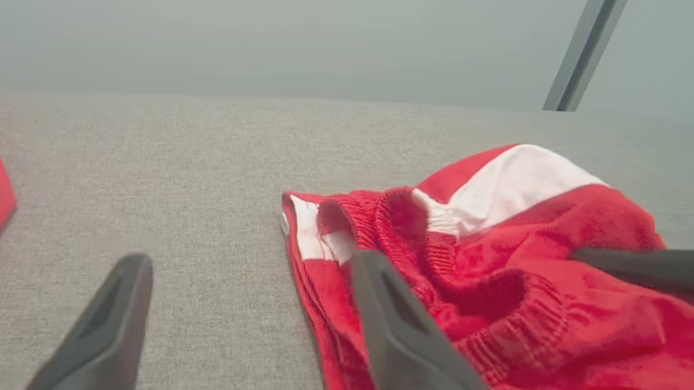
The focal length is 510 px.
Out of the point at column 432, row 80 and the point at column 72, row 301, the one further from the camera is the point at column 432, row 80.
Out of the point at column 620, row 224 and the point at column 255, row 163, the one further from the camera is the point at column 255, row 163.
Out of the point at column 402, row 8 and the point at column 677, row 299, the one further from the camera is the point at column 402, row 8.
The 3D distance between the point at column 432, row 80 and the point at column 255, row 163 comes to 0.551 m.
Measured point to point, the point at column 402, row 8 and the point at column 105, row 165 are 0.555 m apart.
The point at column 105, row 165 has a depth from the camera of 0.302 m.
